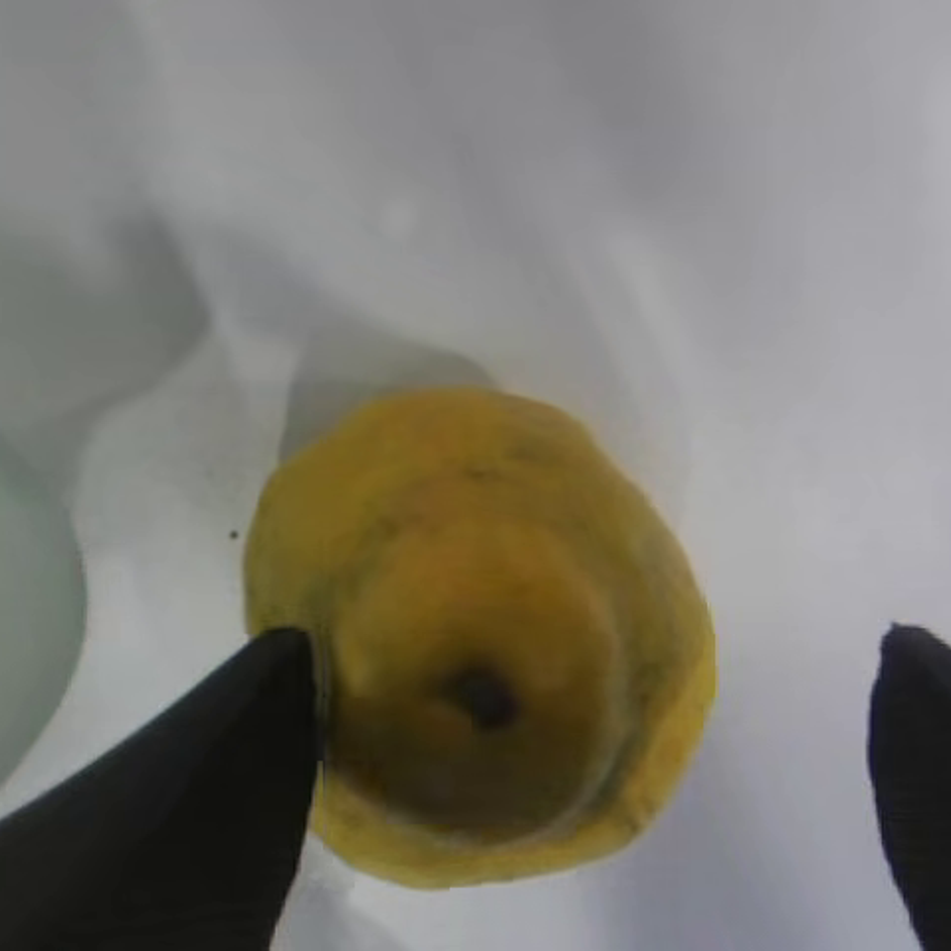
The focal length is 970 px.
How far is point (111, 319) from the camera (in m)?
0.156
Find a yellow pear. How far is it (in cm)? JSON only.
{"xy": [494, 595], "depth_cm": 9.9}
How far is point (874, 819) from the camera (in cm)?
20.5
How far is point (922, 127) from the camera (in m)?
0.181
